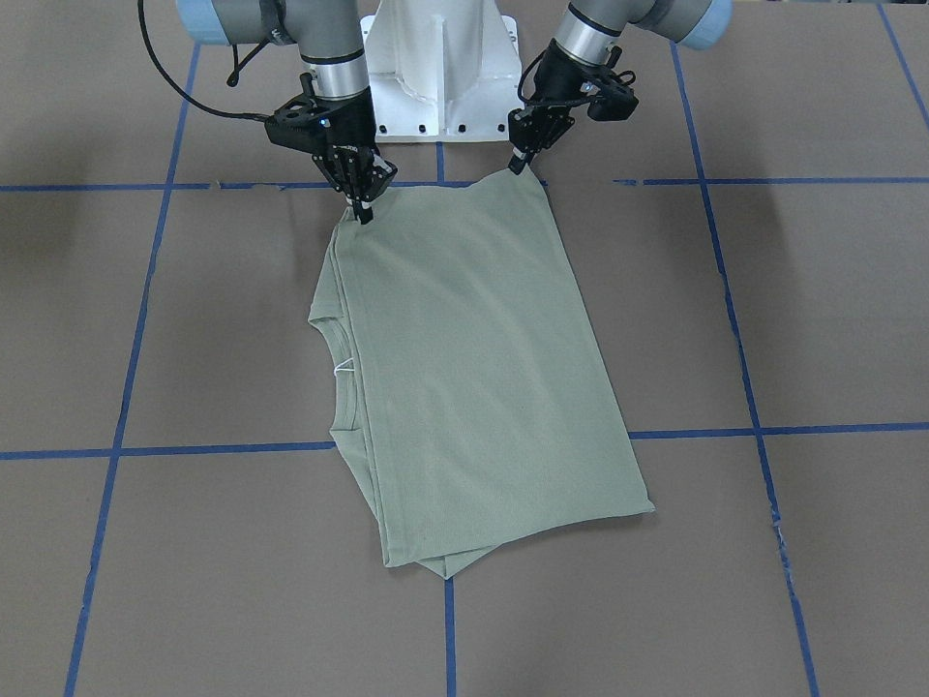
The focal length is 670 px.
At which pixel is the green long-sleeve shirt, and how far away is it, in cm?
(488, 415), 84.2 cm
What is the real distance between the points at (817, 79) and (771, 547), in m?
0.801
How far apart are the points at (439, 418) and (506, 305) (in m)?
0.181
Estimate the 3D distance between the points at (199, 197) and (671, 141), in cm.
72.2
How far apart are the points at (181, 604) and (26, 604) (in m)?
0.164
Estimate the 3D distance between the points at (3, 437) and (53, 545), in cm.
15.9
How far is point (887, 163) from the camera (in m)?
1.062
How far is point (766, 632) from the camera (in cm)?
75.2
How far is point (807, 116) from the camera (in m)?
1.084
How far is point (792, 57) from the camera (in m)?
1.140
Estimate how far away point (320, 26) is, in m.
0.734
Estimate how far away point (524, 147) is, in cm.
93.4
